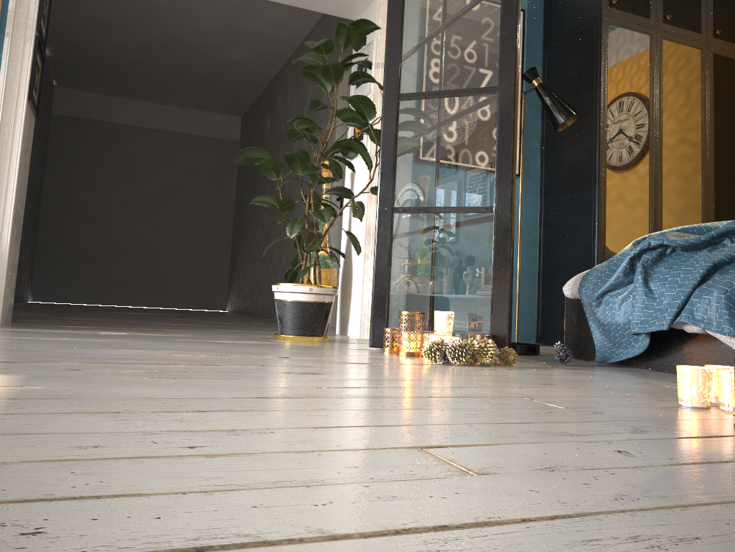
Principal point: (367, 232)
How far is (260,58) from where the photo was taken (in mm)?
7434

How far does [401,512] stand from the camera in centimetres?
63

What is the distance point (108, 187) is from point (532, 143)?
6.64 m

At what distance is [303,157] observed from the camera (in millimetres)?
3446

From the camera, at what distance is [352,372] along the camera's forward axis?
1927mm

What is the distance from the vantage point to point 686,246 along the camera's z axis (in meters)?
2.56

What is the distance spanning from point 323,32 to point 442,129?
3.58m

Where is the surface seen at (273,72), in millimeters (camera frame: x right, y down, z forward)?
(-1172, -1978, 7883)

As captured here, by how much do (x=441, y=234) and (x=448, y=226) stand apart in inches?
1.8

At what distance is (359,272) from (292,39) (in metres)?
3.76

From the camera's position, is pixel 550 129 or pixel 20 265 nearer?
pixel 550 129

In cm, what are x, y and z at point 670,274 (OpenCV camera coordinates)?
(120, 17, 251)

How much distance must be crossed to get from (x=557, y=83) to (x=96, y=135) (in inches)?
274

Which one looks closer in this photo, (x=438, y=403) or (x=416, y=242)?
(x=438, y=403)

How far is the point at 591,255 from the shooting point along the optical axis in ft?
13.2

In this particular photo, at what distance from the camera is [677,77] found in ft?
14.3

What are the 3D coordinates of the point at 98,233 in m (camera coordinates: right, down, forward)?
(-3.80, 0.02, 8.98)

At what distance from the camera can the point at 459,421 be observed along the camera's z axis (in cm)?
117

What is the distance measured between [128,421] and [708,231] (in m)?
2.68

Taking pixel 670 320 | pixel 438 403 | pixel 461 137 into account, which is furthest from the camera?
pixel 461 137

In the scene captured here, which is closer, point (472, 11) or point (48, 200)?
point (472, 11)

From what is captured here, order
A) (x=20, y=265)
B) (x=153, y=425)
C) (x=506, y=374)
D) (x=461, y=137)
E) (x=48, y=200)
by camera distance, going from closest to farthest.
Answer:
(x=153, y=425) → (x=506, y=374) → (x=461, y=137) → (x=20, y=265) → (x=48, y=200)

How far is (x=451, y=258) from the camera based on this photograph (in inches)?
113
